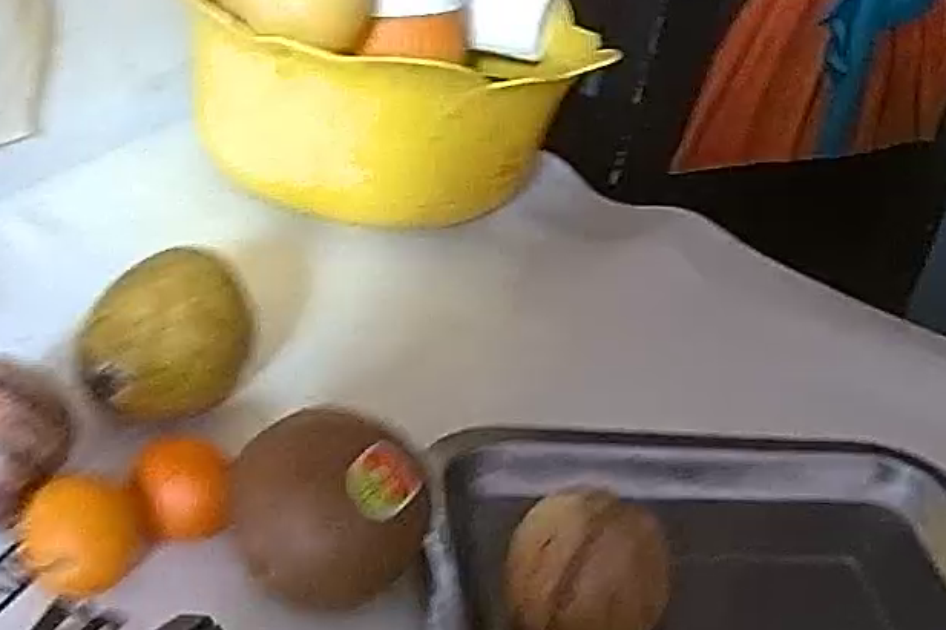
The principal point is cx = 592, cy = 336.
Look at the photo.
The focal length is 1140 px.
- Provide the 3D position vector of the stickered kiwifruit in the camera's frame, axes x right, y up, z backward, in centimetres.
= (-6.9, -3.9, -28.9)
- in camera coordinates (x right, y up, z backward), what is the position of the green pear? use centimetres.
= (-13.2, 0.6, -33.4)
